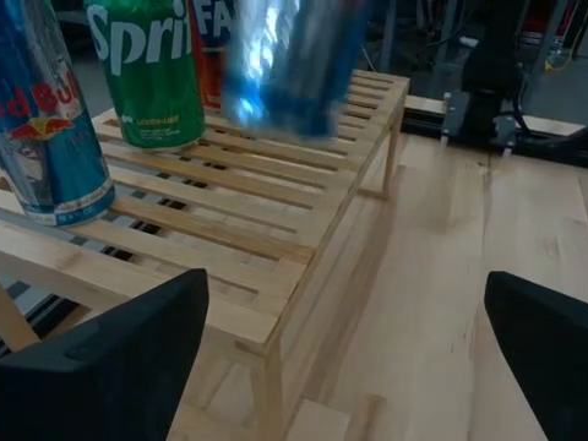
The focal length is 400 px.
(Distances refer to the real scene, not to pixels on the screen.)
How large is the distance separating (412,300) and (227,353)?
0.270 metres

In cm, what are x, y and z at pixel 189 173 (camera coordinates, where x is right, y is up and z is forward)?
(-7.6, 3.5, 29.9)

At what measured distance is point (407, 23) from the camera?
144.01 inches

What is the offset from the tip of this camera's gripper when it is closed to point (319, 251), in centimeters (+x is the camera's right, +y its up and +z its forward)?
(-0.2, 0.1, 13.2)

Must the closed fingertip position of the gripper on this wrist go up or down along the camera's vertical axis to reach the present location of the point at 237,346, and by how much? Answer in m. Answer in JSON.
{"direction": "down", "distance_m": 0.041}

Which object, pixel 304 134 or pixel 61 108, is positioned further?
pixel 61 108

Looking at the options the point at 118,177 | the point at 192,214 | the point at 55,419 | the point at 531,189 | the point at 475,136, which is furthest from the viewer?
the point at 475,136

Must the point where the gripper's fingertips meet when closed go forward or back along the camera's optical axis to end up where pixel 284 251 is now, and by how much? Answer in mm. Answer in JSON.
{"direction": "forward", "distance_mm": 126}

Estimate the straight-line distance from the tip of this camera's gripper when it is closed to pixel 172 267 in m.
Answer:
0.152

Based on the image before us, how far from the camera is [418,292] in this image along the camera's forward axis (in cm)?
42.6

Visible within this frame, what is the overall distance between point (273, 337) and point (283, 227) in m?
0.077

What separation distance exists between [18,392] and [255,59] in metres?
0.130

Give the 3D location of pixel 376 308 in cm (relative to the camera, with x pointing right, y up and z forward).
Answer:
(8.7, -9.2, 41.0)

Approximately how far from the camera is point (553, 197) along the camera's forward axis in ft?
1.858

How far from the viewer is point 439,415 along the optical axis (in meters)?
0.320

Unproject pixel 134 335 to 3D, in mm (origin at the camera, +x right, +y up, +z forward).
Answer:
(-28, -20, 71)

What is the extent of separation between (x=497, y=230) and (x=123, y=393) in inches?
20.87

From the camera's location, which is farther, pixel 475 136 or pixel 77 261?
pixel 475 136

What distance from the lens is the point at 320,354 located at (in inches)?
14.50

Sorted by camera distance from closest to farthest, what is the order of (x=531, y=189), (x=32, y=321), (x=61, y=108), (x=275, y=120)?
(x=275, y=120), (x=61, y=108), (x=32, y=321), (x=531, y=189)

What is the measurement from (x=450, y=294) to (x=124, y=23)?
1.255 ft

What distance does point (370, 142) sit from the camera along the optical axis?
13.42 inches

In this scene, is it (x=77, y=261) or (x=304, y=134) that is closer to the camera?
(x=304, y=134)

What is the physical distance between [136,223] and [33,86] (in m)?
0.097

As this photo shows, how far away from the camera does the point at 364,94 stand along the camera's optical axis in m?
0.428

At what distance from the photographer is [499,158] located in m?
0.654

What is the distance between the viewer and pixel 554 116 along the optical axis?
2827 mm
